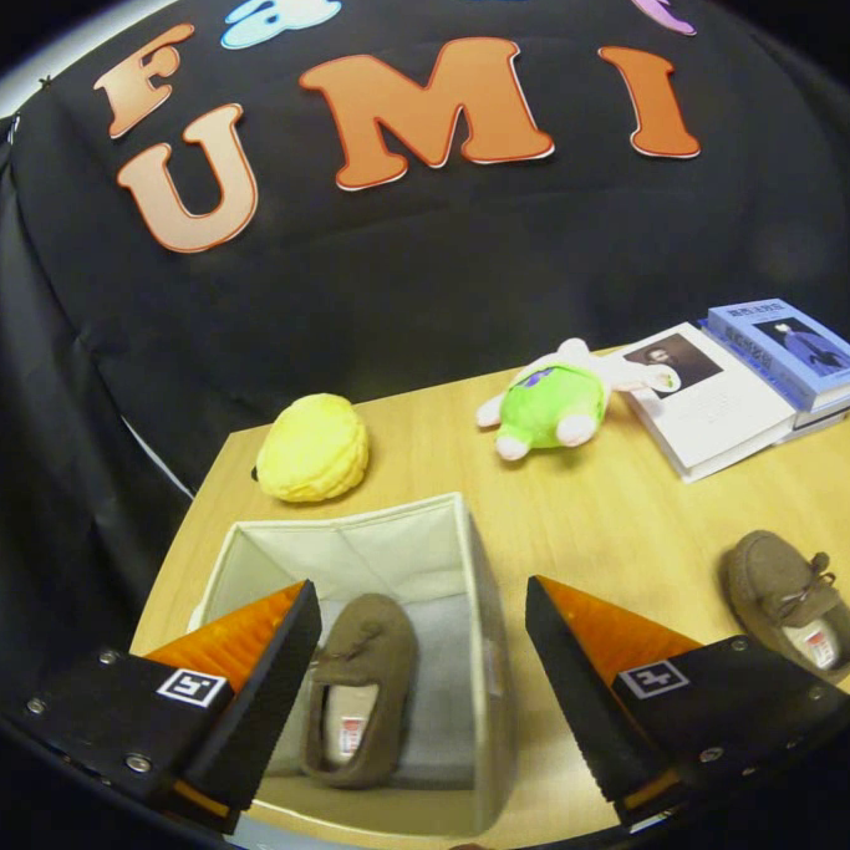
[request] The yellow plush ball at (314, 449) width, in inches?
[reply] Around 5.6 inches.
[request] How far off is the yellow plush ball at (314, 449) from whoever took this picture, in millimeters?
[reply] Around 488 millimeters.
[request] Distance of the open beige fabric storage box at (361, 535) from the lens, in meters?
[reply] Around 0.290 meters.
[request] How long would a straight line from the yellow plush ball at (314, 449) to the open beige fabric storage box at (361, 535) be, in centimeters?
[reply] Around 22.3 centimeters.
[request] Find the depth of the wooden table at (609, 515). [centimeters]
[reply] Around 39.0 centimeters.
